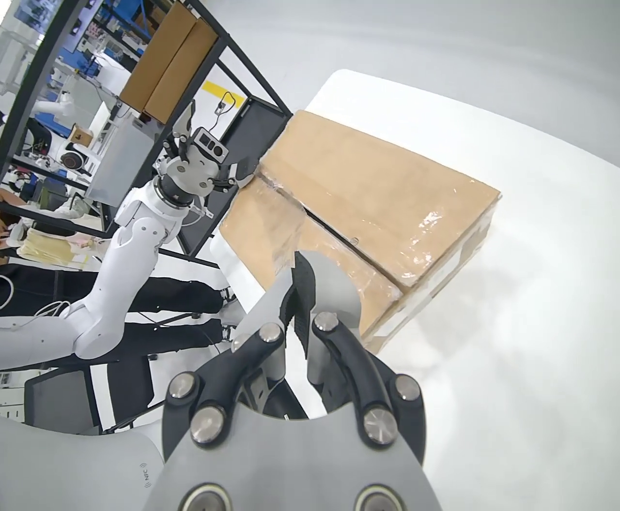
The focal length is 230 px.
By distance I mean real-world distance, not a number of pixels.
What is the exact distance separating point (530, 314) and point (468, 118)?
0.324 metres

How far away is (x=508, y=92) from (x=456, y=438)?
115.2 centimetres

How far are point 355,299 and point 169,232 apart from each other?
17.73 inches

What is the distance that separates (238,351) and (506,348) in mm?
375

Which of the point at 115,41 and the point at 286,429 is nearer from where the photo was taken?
the point at 286,429

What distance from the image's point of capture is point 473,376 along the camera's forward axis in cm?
31.1

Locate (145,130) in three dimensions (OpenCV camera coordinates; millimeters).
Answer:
(-484, -359, 679)

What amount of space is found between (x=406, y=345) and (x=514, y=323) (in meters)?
0.146

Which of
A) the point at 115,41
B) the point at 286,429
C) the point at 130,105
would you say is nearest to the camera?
the point at 286,429

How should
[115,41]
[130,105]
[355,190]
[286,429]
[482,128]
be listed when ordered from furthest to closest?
1. [115,41]
2. [130,105]
3. [482,128]
4. [355,190]
5. [286,429]

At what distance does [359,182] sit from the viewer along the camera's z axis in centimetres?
27.7

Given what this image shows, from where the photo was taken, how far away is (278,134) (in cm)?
87.3

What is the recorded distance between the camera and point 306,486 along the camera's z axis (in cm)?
4.9

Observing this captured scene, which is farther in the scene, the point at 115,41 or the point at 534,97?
the point at 115,41

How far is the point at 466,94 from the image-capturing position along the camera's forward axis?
0.899 m

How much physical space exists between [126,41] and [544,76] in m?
3.916

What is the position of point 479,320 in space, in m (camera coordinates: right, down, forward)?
(0.240, 0.098, 0.323)

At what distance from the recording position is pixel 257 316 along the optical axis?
0.090 metres

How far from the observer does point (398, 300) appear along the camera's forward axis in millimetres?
228

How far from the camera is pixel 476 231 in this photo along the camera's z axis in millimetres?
236

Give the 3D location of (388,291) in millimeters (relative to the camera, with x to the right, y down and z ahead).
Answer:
(79, 40, 230)

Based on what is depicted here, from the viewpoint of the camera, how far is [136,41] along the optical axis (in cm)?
253.2

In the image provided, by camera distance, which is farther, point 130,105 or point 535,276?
point 130,105
